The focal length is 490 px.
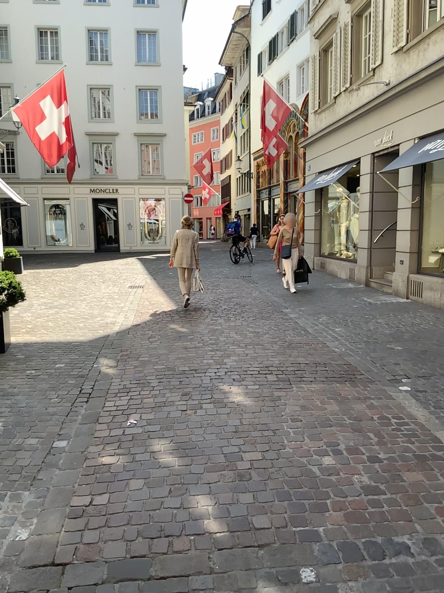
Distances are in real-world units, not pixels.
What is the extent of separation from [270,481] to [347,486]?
442mm

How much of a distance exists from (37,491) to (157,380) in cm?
196

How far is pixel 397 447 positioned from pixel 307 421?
0.68m

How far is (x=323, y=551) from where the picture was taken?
231 centimetres

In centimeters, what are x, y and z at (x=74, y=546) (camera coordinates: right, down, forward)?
(-72, 122, 240)

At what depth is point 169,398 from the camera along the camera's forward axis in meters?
4.30

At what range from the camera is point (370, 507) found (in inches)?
105

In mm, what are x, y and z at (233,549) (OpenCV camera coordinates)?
(51, 1207, 2346)

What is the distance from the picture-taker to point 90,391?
4496 millimetres

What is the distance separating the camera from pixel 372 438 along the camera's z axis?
3521 mm

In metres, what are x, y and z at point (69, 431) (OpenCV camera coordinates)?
(-1.15, 1.02, 3.69)

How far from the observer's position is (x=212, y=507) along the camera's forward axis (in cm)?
268

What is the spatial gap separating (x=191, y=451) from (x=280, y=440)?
0.63 metres

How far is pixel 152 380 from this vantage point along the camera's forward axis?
4.79 meters

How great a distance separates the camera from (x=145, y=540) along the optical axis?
2.43 meters

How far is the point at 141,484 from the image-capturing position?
2.93 m
